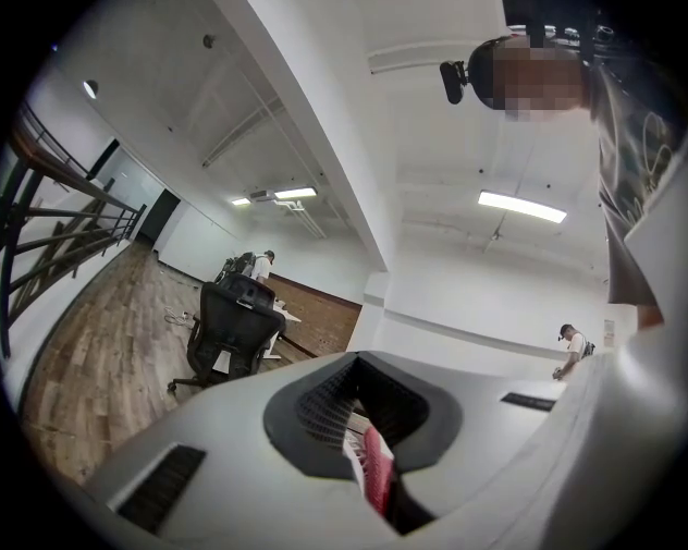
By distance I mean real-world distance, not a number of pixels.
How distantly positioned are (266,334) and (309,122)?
141.1cm

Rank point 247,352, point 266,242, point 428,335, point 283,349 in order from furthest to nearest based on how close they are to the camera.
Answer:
point 266,242
point 283,349
point 428,335
point 247,352

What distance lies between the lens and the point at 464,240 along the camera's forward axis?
252.5 centimetres

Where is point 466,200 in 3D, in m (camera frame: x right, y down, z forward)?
(1.880, -1.141, 1.991)

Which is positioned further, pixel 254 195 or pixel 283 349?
pixel 254 195

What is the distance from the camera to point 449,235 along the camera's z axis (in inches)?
105.25

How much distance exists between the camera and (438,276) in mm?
2670

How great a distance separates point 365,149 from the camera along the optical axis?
1.349 meters

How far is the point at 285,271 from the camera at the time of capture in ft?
13.835

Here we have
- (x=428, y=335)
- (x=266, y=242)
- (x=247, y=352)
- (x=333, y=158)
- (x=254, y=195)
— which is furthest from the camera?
(x=266, y=242)

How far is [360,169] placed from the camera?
1382 mm

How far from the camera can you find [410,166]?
1.996 meters

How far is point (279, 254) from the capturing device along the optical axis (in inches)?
179.13

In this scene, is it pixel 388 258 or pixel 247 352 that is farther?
pixel 388 258

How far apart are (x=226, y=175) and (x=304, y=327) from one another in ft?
16.613

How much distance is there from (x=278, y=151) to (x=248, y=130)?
0.713 metres

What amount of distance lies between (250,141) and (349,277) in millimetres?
3577

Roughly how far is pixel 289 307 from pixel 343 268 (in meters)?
1.617

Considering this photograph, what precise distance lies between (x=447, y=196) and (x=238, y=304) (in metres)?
2.896

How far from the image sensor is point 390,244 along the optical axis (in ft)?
8.514

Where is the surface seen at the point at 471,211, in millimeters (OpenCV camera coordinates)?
(2056, -1015, 2086)

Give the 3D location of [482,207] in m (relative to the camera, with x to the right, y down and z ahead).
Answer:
(2.129, -1.035, 1.901)
